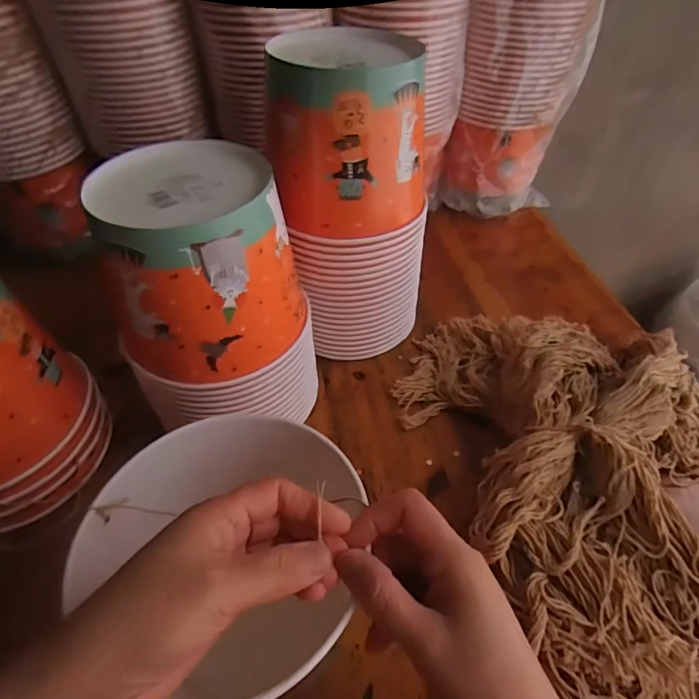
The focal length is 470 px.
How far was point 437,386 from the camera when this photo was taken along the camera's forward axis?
49.6 centimetres

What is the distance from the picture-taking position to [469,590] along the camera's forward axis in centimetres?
22.2

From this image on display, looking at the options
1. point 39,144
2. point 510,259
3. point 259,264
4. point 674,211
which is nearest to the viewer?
point 259,264

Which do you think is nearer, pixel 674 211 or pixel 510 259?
pixel 510 259

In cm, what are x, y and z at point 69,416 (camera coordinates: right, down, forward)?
(-24.0, 5.8, 40.5)

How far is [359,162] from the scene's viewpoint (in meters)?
0.39

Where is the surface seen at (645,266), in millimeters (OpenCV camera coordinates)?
(695, -196, 1110)

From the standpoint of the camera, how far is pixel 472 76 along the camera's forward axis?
626 millimetres

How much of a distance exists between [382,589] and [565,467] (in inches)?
8.53

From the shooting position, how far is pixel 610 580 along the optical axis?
0.31 m

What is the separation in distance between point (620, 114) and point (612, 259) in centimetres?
33.4

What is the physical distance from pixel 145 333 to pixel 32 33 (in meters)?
0.41

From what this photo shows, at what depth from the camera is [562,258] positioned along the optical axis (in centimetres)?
64.6

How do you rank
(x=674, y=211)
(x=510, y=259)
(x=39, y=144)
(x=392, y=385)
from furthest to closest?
(x=674, y=211) > (x=510, y=259) > (x=39, y=144) > (x=392, y=385)

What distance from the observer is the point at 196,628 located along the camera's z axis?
0.19 metres

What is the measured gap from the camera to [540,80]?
1.965 ft

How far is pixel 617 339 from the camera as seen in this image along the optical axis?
550 mm

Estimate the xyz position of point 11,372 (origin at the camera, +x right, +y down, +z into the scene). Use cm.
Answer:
(-25.0, 1.7, 35.0)

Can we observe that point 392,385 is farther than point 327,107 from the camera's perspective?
Yes

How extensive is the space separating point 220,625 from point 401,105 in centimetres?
36.4

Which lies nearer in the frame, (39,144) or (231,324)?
(231,324)

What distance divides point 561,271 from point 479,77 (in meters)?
0.28

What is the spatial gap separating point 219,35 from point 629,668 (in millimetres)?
701
